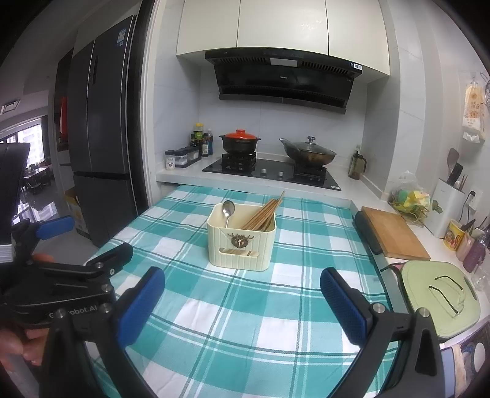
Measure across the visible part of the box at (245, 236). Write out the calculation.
Real size ≈ 15.1 cm
Edge pixels: (207, 234), (273, 239)
Size in pixels = √((273 - 207)² + (239 - 234)²) = 66 px
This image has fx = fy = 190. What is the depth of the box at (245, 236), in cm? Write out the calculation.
Distance = focal length × real size / size in pixels = 190 × 15.1 / 66 = 43.5 cm
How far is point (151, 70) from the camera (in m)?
0.654
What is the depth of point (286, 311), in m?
0.357
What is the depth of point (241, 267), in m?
0.462
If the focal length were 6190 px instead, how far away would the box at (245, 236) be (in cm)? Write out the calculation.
Distance = focal length × real size / size in pixels = 6190 × 15.1 / 66 = 1416.2 cm
